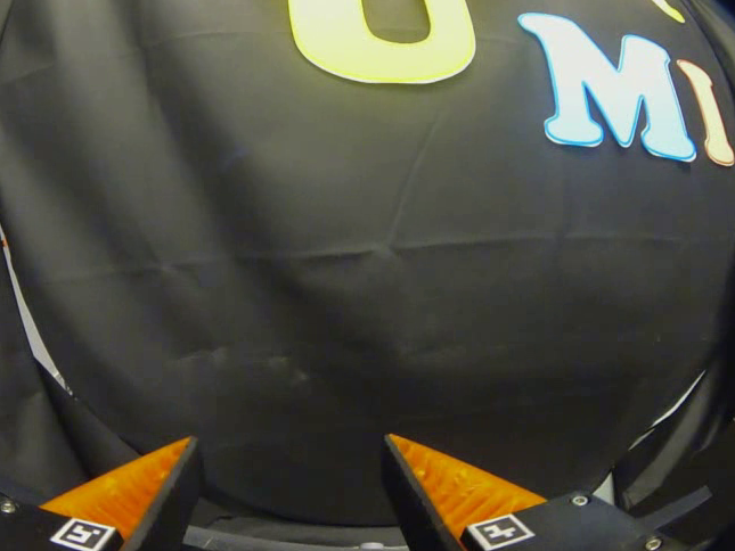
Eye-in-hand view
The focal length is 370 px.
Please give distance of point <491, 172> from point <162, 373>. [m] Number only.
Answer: 0.636
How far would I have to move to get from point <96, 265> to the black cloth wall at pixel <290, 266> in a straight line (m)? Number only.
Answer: 0.288
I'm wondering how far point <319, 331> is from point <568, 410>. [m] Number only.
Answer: 0.605
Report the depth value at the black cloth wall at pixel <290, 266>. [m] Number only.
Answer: 0.525
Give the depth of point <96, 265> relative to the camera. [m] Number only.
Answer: 0.430
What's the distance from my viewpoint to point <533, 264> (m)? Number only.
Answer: 0.586
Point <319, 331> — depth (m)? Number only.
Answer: 0.571
